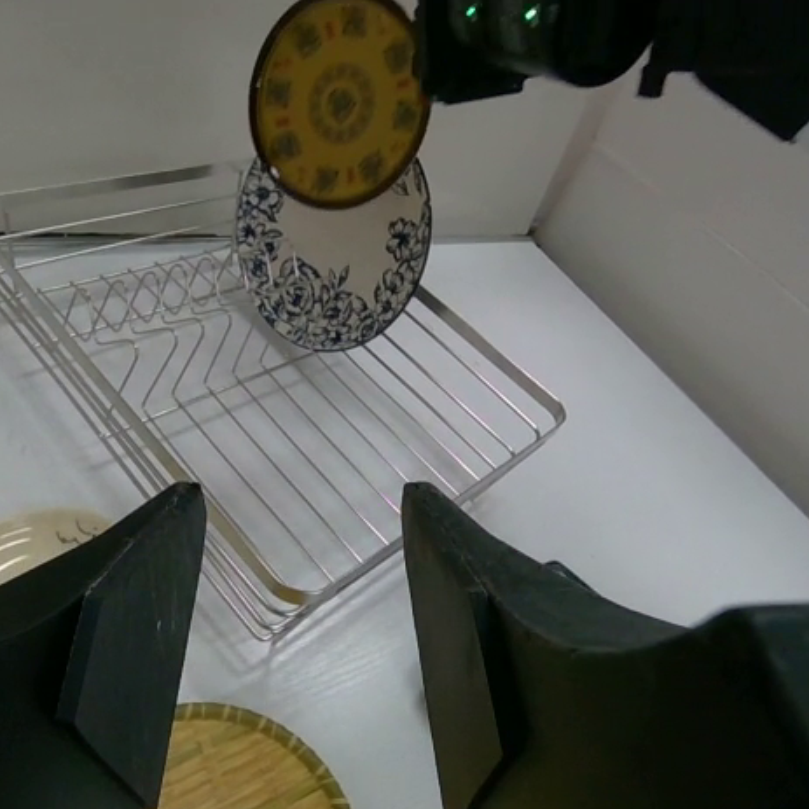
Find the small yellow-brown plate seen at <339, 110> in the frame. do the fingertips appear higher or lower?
In the frame, the fingertips appear lower than the small yellow-brown plate seen at <339, 110>.
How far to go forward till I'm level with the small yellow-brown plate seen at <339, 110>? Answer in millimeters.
Looks like 401 mm.
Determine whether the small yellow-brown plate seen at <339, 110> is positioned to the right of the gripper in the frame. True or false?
true
